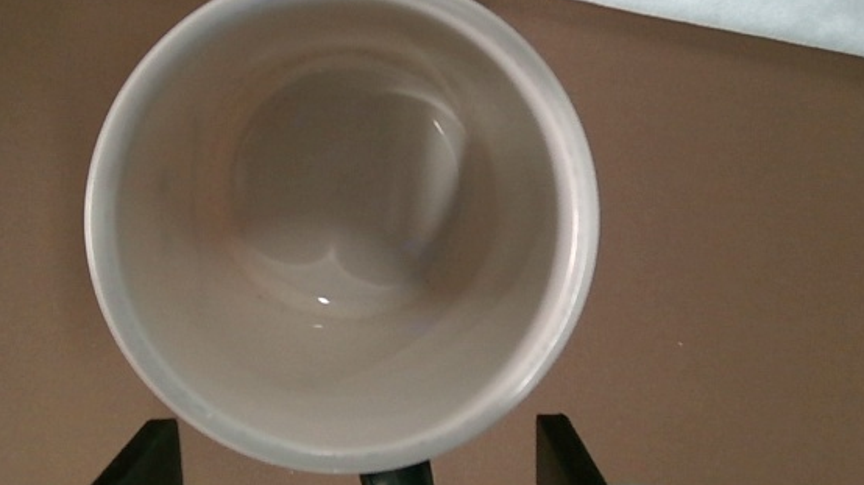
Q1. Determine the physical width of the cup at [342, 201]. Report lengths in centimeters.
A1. 9.5 centimetres

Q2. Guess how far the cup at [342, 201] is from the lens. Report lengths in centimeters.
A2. 19.8 centimetres

